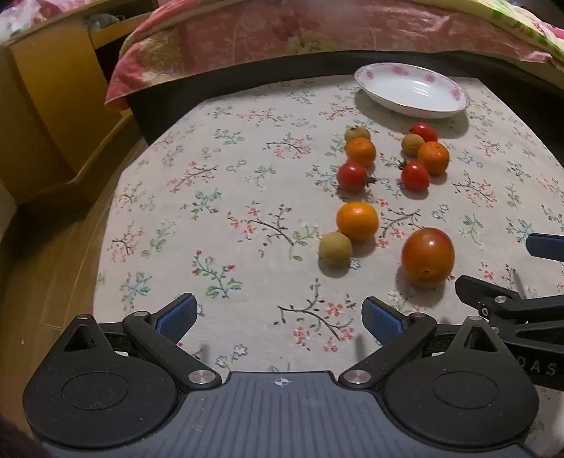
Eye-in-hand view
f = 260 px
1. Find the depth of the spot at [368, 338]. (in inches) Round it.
Roughly 6 inches.
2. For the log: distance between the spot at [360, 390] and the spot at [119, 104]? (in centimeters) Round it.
Straight line: 53 centimeters.
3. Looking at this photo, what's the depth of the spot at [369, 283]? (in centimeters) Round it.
About 18 centimeters.
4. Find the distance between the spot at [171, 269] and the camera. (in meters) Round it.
0.21 meters from the camera.
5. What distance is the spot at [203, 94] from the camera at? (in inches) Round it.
It's about 16 inches away.
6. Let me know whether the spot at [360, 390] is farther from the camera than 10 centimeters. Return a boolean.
False
